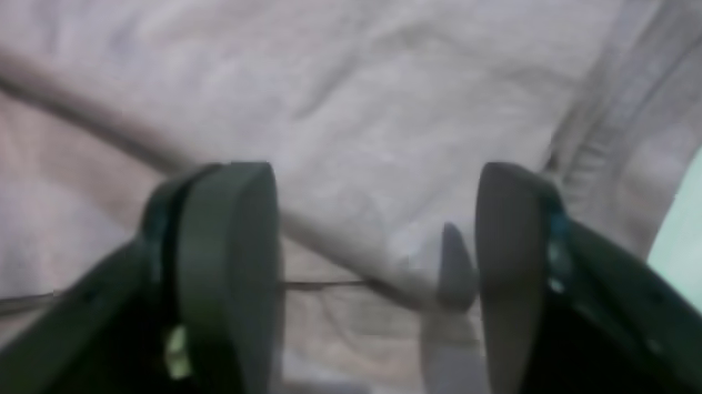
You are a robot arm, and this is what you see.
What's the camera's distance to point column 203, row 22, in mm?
154mm.
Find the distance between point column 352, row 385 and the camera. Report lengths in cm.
15.6cm.
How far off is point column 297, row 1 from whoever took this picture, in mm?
159mm.
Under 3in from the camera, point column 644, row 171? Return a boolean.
False
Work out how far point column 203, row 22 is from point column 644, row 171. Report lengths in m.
0.119m.
